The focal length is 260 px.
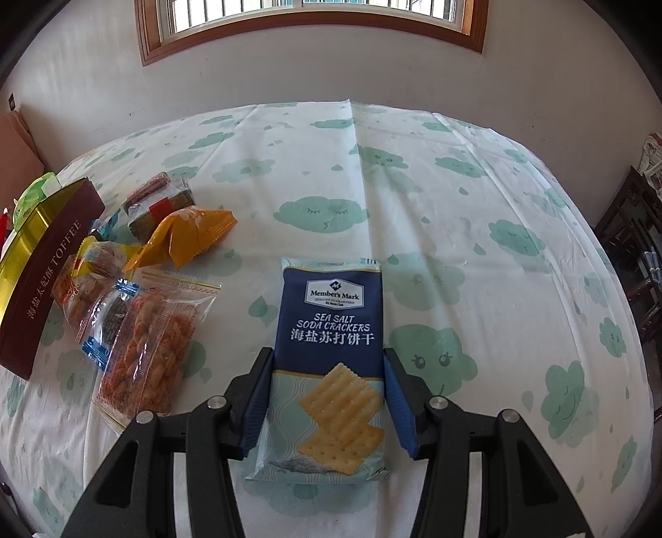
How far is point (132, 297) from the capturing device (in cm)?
12.5

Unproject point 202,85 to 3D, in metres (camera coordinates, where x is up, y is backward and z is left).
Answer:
(0.917, -0.785, 0.562)

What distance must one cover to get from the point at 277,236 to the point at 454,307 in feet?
0.423

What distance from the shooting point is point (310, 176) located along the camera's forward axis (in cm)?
22.3

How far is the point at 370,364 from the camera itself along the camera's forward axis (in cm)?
10.8

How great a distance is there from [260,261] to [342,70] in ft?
3.439

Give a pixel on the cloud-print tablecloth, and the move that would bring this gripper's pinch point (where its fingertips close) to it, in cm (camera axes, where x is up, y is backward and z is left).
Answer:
[455,206], offset (10.9, -7.4, -11.7)

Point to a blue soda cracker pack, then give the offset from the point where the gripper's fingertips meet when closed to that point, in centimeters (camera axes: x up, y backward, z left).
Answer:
[331,331], offset (1.6, 1.2, -0.1)

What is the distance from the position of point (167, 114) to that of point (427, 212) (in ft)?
4.525

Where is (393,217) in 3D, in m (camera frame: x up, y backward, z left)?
(0.054, -0.191, -0.053)

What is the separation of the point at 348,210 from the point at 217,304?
0.120 m

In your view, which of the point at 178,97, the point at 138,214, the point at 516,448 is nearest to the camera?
the point at 516,448

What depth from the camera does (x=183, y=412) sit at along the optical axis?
0.352ft

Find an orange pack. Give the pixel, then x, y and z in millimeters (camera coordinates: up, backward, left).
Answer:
[190,236], at (32, -144, 86)

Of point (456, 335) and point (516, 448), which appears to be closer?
point (516, 448)

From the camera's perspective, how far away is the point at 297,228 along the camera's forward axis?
0.597 ft

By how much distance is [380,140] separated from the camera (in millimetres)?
279

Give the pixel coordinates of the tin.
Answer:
[49,265]

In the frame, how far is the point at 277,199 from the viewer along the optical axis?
203 mm

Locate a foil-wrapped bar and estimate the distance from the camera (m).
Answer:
(161, 206), 0.166 m

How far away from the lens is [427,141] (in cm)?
29.1

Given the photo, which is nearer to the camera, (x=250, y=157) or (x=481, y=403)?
(x=481, y=403)
